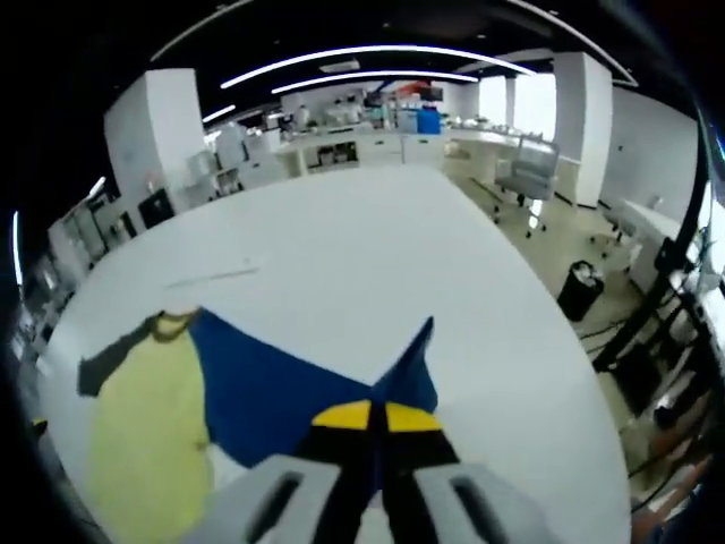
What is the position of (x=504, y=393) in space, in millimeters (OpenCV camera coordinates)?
(130, 100, 193)

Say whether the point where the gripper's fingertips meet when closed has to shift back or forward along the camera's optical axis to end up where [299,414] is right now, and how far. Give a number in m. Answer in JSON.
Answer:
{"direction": "forward", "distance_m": 0.070}

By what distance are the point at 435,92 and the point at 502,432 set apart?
5.61m

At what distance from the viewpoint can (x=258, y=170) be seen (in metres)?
1.90

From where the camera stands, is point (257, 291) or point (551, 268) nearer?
point (257, 291)

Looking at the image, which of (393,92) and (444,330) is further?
(393,92)

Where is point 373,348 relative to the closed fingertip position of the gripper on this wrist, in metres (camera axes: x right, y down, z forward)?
(-0.011, 0.006, 0.125)

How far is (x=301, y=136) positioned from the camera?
386.1 cm

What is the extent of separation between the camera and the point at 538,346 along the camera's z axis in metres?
0.22

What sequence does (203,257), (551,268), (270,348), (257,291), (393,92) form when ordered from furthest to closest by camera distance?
1. (393,92)
2. (551,268)
3. (203,257)
4. (257,291)
5. (270,348)

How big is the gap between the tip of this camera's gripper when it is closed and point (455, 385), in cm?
11.3

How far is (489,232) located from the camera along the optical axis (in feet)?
1.34

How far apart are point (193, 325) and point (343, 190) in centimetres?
52.8

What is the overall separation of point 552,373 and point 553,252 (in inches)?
80.44

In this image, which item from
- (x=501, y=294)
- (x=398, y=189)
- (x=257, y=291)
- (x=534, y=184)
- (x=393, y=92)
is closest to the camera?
(x=501, y=294)

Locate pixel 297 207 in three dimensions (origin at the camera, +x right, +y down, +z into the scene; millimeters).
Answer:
(-199, -222, 582)

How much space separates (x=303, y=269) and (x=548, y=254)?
2.05 metres

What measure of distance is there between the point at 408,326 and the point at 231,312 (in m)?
0.26

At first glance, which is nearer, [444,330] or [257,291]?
[444,330]

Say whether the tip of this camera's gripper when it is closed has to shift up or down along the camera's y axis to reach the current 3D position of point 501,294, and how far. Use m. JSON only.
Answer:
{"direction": "up", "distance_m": 0.052}

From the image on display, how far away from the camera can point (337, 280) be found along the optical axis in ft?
1.13

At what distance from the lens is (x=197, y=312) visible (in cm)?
30.9

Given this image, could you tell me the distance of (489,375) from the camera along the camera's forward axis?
21.1cm

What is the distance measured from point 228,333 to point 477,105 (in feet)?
23.01

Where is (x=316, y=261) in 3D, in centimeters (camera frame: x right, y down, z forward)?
(-9.3, -5.0, 38.4)

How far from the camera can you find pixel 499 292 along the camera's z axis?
29.4 cm

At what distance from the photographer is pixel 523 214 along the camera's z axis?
2.14m
